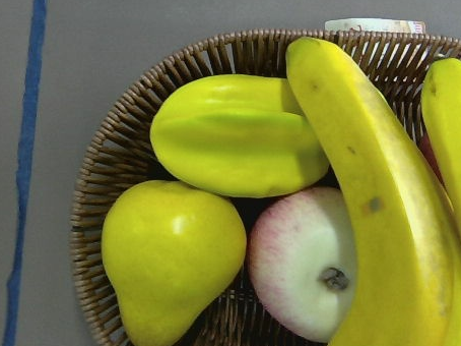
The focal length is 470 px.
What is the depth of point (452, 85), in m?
0.208
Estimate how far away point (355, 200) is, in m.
0.212
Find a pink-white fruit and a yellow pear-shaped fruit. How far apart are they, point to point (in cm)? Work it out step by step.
Pink-white fruit: at (301, 242), depth ≈ 23.1 cm
Yellow pear-shaped fruit: at (172, 236), depth ≈ 22.9 cm
Gap in the image plane ≈ 6.3 cm
Depth gap = 23.1 - 22.9 = 0.2 cm
Distance = sqrt(gap in the image plane^2 + depth gap^2) = sqrt(6.3^2 + 0.2^2) = 6.3 cm
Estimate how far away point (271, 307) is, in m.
0.238
